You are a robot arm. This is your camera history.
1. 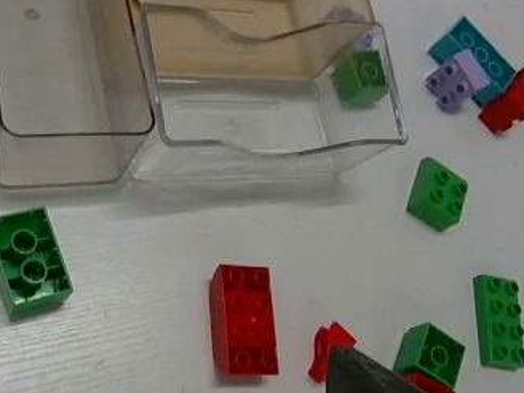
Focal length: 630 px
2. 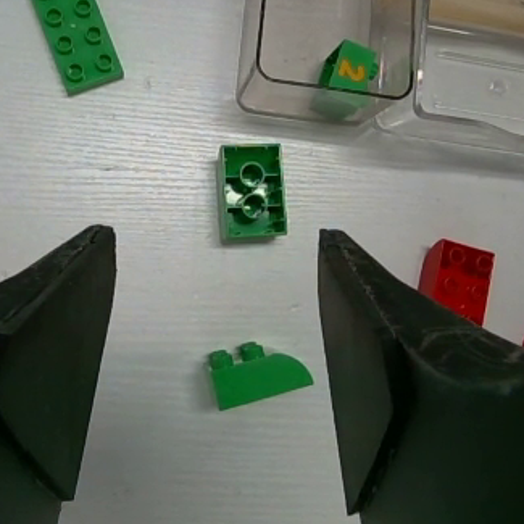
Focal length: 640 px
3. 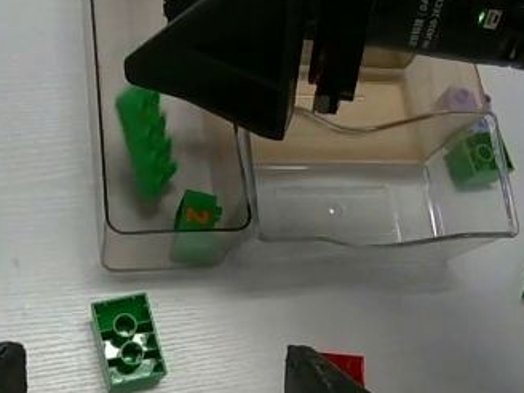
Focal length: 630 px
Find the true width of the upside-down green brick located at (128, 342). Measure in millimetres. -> The upside-down green brick located at (128, 342): about 32 mm.
